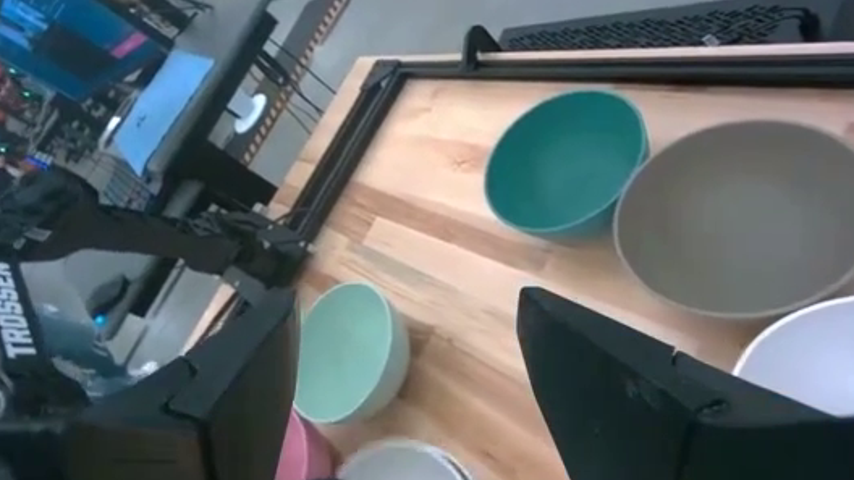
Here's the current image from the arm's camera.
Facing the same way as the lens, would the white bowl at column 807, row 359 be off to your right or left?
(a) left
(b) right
(b)

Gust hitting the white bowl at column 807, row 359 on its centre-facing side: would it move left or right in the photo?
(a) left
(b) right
(b)

